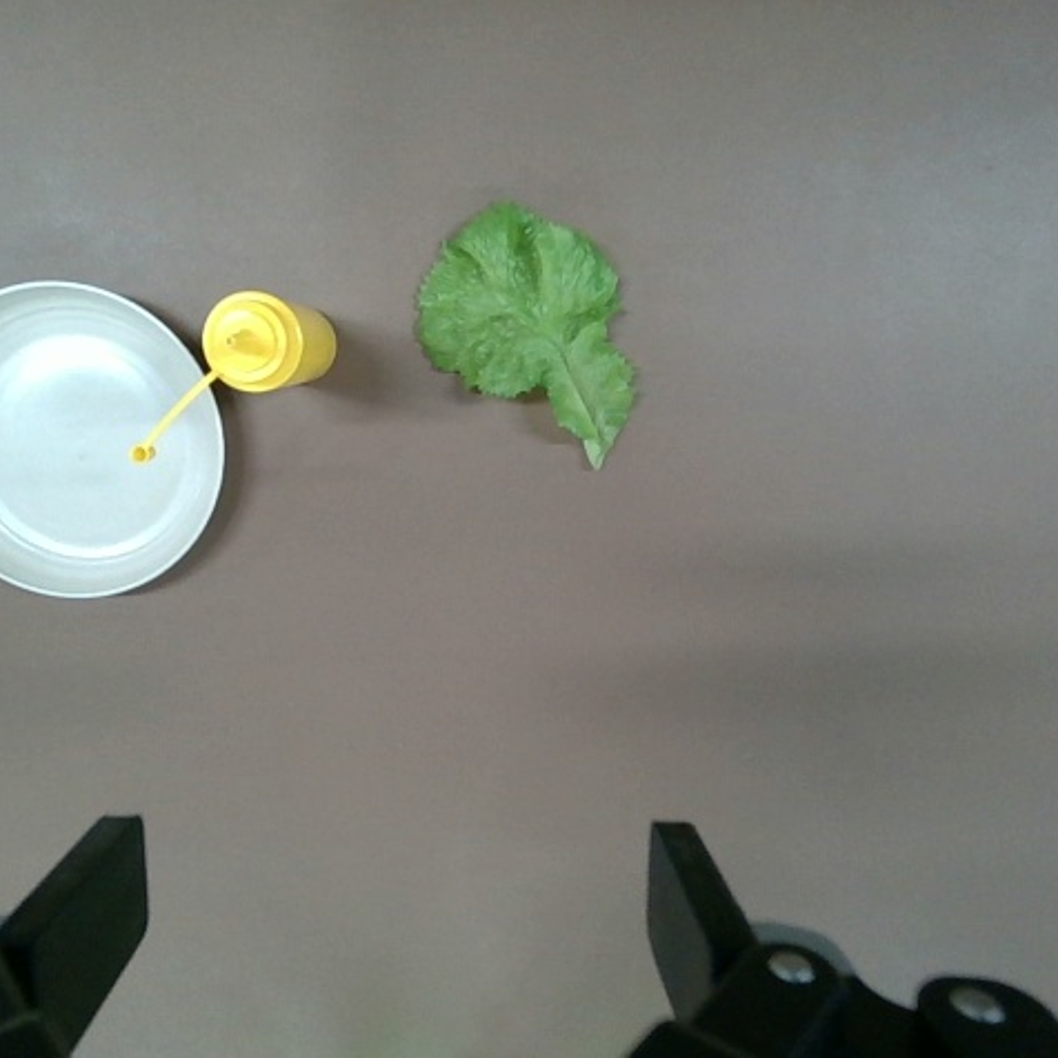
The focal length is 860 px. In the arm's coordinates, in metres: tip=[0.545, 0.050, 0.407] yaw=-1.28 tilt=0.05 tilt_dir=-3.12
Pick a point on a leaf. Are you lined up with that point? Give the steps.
Leaf: pixel (516, 301)
Going straight down, the gripper lands at: (446, 518)
Gap right in the image: about 0.045 m
Gap up in the image: about 0.138 m
Image right, in the arm's axes = (cos(yaw), sin(yaw)) = (cos(-1.28), sin(-1.28)) = (0.287, -0.958)
Image up, in the arm's axes = (-sin(yaw), cos(yaw)) = (0.958, 0.287)
Move = gap right * image right + gap up * image up = 0.045 * (0.287, -0.958) + 0.138 * (0.958, 0.287) = (0.145, -0.004) m
Target = tip + move = (0.545, 0.050) + (0.145, -0.004) = (0.690, 0.046) m
Length of the move = sqrt(0.145^2 + (-0.004)^2) = 0.145 m
Lined up (within 0.02 m)? 0.145 >= 0.02, so no
